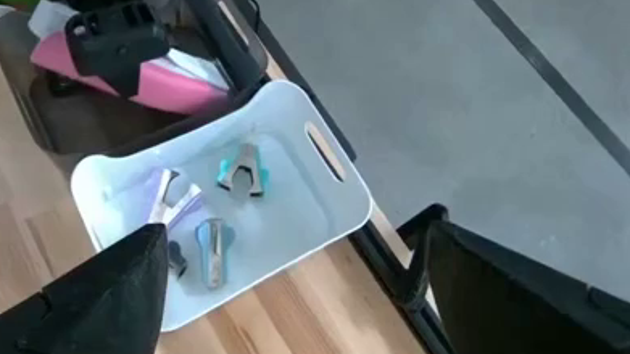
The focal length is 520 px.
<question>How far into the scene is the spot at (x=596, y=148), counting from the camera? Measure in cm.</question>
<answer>The spot at (x=596, y=148) sits about 177.7 cm away.</answer>
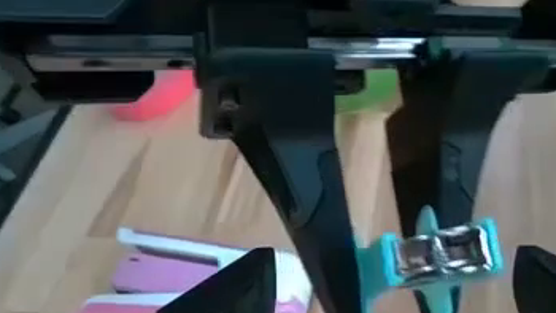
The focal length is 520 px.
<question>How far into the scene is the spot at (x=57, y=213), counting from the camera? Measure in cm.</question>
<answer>The spot at (x=57, y=213) sits about 51.7 cm away.</answer>
